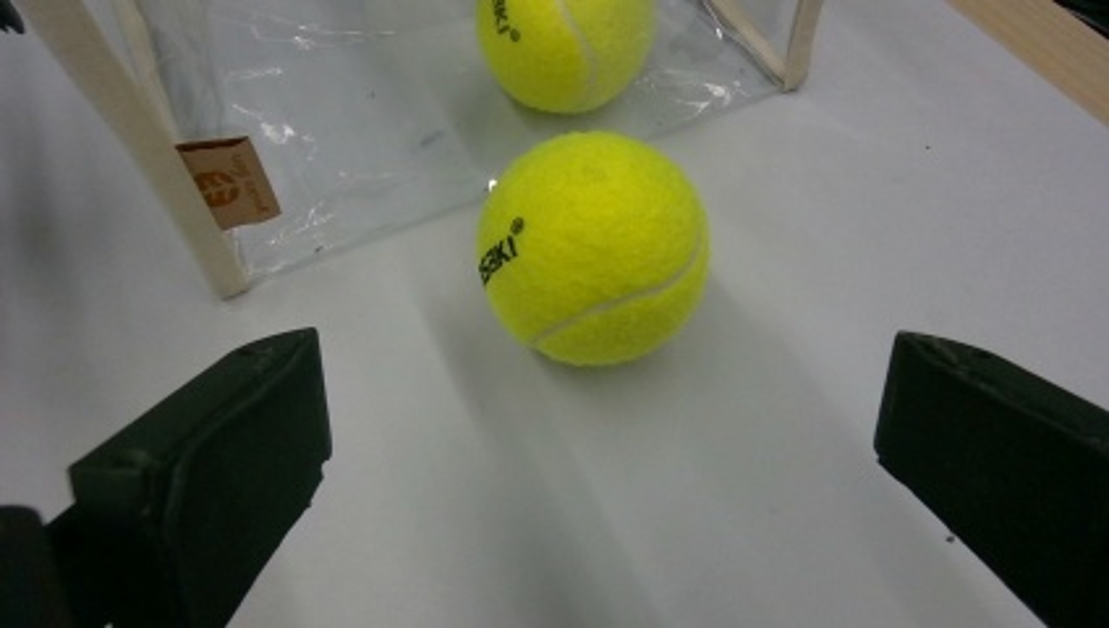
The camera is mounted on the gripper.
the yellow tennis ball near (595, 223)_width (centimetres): 6.0
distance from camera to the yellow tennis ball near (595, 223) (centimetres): 13.3
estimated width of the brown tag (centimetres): 1.7
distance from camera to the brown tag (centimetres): 15.2
